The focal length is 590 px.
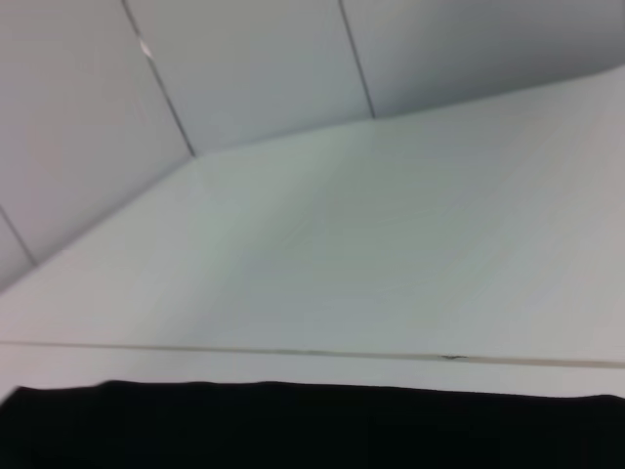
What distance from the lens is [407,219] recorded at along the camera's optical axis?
61.8cm

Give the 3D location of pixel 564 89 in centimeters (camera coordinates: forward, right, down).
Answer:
(80.9, 33.4, -20.0)

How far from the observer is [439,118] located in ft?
2.91

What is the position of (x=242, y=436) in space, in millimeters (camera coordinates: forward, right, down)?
(404, -51, 136)

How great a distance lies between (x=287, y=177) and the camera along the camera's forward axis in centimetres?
88.4

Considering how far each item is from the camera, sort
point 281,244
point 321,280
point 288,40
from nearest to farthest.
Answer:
point 321,280 → point 281,244 → point 288,40

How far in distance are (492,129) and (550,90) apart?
0.428 feet

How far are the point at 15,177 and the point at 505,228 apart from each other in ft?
2.45

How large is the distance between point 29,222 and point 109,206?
14.8 cm

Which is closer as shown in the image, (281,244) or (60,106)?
(281,244)

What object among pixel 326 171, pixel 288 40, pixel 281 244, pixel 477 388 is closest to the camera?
pixel 477 388

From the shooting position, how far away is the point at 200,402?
45.6 cm

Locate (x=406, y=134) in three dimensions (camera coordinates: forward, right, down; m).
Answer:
(0.871, 0.130, -0.151)

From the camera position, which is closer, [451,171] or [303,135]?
[451,171]

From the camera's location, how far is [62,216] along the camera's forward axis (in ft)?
3.23

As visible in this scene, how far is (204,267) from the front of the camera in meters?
0.69

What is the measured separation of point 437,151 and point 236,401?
0.45 m

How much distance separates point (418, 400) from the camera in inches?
14.81

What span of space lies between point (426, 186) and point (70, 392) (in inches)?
16.69

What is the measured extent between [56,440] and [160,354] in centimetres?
11.0

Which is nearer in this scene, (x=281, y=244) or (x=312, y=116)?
(x=281, y=244)

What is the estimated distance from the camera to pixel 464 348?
408 mm

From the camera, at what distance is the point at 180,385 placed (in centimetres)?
48.6
